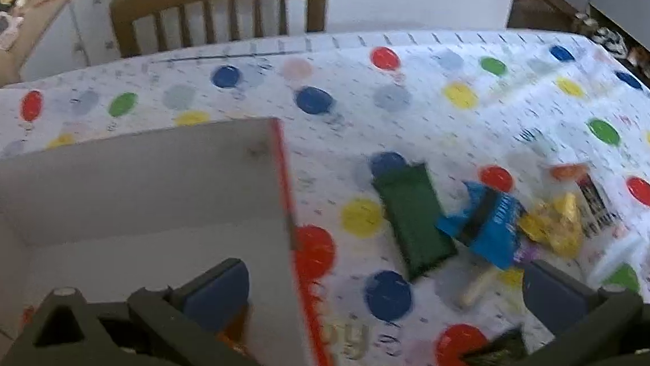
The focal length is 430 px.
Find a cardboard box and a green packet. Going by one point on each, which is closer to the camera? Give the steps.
Cardboard box: pixel (130, 198), depth ≈ 29.4 cm
Green packet: pixel (415, 221), depth ≈ 33.1 cm
Comparison: 29.4 < 33.1
Closer to the camera: cardboard box
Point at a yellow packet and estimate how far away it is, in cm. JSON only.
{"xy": [554, 227], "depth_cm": 33.9}
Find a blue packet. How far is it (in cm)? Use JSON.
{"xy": [489, 227], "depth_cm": 33.0}
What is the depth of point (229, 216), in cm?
33.8
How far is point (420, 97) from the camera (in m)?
0.497
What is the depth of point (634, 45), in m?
2.170
